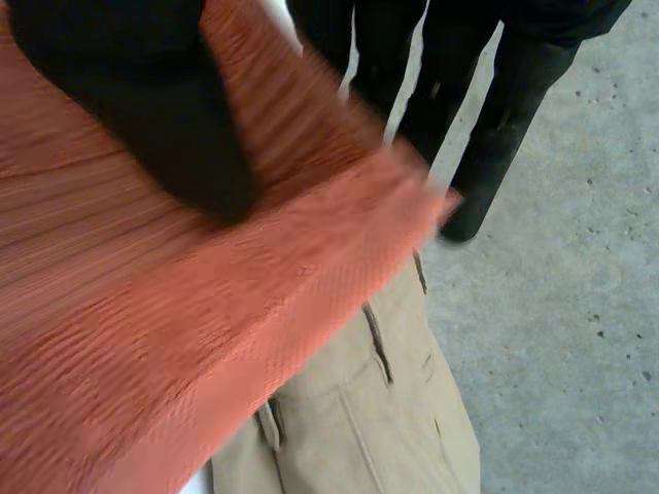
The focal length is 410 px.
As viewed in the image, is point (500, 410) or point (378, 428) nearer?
point (378, 428)

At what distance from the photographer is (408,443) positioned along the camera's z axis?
6.31 inches

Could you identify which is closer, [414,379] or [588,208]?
[414,379]

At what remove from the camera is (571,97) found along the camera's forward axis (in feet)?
1.474

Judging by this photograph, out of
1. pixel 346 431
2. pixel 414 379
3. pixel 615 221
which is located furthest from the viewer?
pixel 615 221

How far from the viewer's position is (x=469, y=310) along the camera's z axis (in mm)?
548

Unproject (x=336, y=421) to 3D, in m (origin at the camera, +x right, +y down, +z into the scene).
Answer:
(0.004, 0.064, 0.146)

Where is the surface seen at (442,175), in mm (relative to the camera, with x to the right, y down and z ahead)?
(148, -87, 515)

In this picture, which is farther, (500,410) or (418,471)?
(500,410)

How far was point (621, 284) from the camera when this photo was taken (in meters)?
0.481

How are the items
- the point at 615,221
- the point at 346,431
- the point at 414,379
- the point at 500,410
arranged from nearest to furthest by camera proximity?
the point at 346,431
the point at 414,379
the point at 615,221
the point at 500,410

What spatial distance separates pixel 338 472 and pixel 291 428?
2.3cm

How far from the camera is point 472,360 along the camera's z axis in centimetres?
56.4

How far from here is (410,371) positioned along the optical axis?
0.652ft

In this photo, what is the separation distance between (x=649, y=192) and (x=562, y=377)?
0.826 feet

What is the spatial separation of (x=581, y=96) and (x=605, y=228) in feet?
0.510

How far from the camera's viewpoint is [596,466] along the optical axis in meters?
0.546

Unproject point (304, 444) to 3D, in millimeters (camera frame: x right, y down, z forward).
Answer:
(-8, 72, 145)

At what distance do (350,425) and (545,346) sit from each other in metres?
0.476

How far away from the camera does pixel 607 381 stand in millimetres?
514

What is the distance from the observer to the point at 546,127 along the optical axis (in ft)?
1.525

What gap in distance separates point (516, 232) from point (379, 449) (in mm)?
425

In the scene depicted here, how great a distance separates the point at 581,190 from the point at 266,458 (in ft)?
1.550
